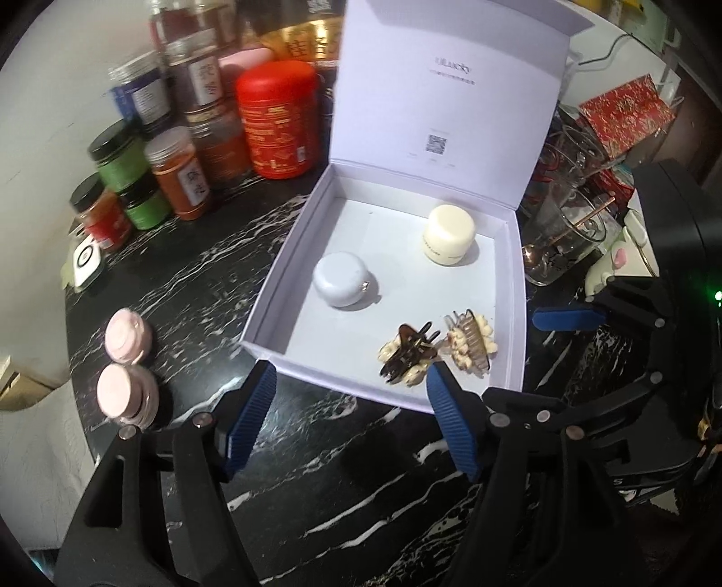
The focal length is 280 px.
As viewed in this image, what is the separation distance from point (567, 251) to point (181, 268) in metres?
0.463

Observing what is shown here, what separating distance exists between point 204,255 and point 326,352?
19.9cm

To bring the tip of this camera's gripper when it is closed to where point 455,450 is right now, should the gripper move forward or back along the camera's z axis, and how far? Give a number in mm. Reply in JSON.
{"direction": "back", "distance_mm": 55}

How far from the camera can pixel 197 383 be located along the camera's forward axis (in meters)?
0.240

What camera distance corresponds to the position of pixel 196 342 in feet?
0.854

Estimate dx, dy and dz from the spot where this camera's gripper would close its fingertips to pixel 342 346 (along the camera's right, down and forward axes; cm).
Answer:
(-1.0, 1.9, 13.4)

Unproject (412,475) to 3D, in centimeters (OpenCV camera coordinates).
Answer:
(5.4, 16.9, 21.0)

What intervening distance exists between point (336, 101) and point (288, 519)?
1.393 ft

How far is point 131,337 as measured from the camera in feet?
0.731

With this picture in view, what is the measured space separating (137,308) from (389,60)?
40.4cm

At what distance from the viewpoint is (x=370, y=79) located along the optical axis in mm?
224

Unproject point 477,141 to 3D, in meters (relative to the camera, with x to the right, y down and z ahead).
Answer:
(0.126, -0.151, 0.230)

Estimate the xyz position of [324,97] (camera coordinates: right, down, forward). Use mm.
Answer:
(-39, -259, 305)

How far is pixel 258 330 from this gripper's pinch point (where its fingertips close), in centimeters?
13.1

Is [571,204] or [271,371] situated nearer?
[271,371]

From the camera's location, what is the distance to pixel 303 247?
29.1 cm

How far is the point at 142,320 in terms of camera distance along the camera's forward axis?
245 millimetres

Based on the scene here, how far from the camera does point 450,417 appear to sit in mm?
84

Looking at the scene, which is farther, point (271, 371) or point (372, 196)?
point (372, 196)

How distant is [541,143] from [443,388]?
0.263m

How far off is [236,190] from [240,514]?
1.349 feet

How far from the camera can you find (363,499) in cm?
19.9

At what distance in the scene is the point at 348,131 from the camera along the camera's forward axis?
273 mm

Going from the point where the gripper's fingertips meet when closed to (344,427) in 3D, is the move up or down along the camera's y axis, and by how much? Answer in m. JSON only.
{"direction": "down", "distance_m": 0.089}
